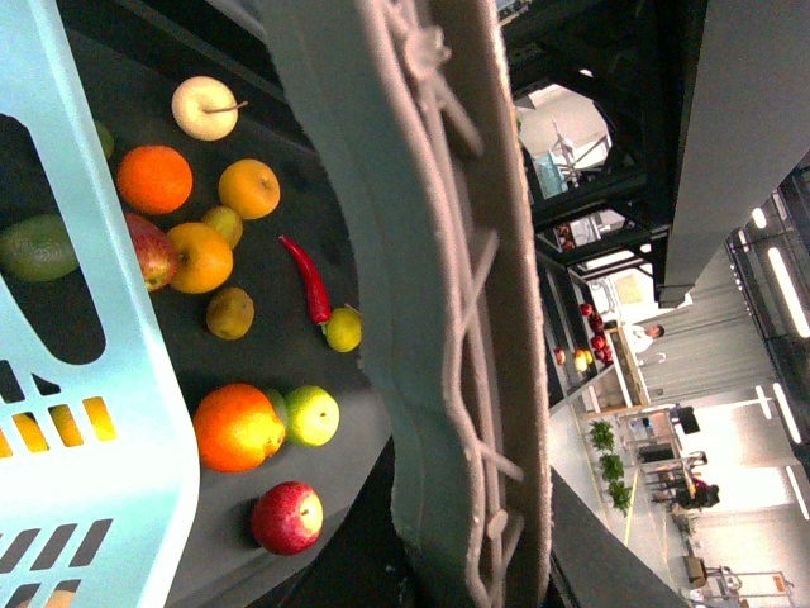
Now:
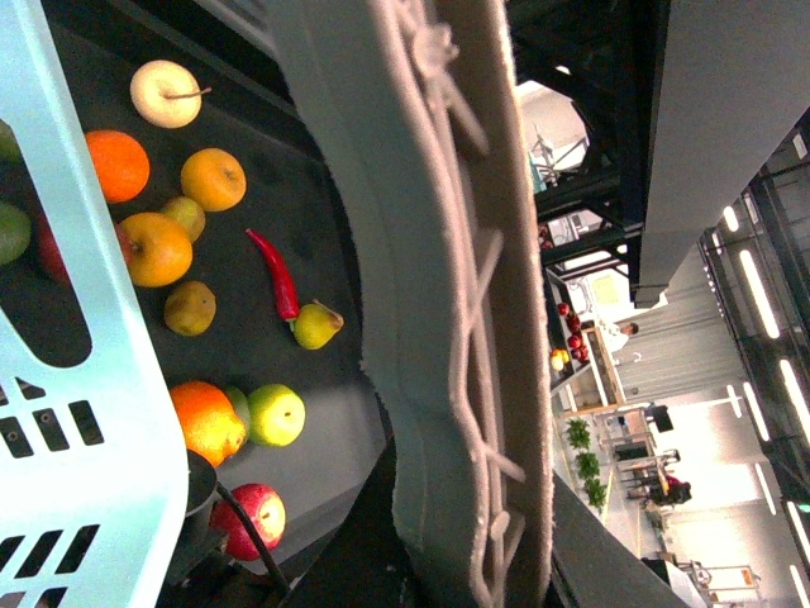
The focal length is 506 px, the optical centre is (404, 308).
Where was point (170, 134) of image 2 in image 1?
[209, 147]
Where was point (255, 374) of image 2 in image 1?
[291, 376]
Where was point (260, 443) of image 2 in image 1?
[297, 443]
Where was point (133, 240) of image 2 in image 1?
[179, 248]
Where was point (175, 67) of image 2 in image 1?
[213, 83]
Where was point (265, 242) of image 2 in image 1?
[297, 248]
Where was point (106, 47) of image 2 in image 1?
[150, 65]
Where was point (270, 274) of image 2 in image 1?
[302, 279]
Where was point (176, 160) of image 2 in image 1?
[215, 171]
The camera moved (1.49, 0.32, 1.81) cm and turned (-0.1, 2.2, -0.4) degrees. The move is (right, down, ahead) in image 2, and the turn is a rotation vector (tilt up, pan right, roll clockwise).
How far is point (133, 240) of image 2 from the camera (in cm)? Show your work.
Match in image 1: (179, 248)
Lens distortion: small
Corrected for the turn = (179, 248) rotated by (0.1, -2.2, 0.4) degrees = (156, 244)
Shift in x = 156 − 133 = 23 px
Pixels from centre = 156 − 404 = -248 px
Depth = (focal length × move right − pixels from centre × move ahead) / shift = (506 × 1.49 − (-248) × 1.81) / 23 = (753.94 − (-448.88)) / 23 = 1202.82 / 23 = 52.3 cm
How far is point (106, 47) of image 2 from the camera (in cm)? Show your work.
Match in image 1: (150, 65)
Lens distortion: small
Corrected for the turn = (150, 65) rotated by (0.1, -2.2, 0.4) degrees = (127, 57)
Shift in x = 127 − 106 = 21 px
Pixels from centre = 127 − 404 = -277 px
Depth = (focal length × move right − pixels from centre × move ahead) / shift = (506 × 1.49 − (-277) × 1.81) / 21 = (753.94 − (-501.37)) / 21 = 1255.31 / 21 = 59.8 cm
